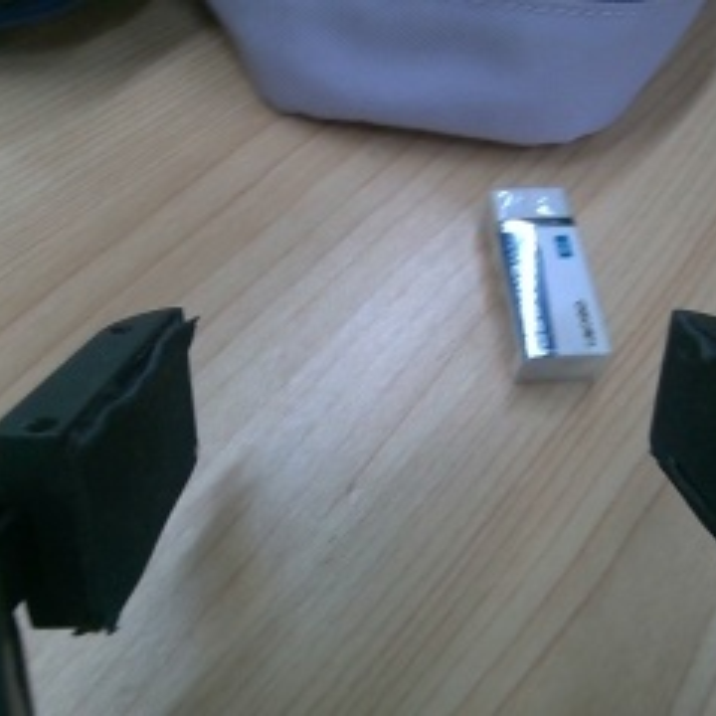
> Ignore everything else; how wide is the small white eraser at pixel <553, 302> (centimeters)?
1.8 centimeters
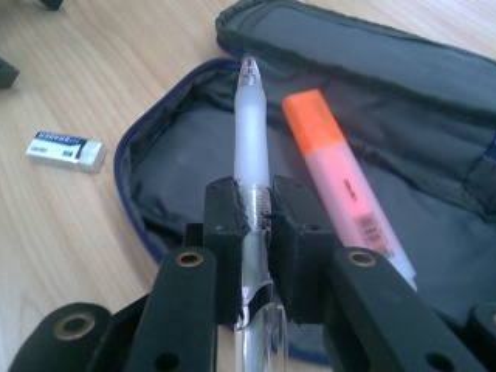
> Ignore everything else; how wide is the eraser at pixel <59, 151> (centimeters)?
1.9 centimeters
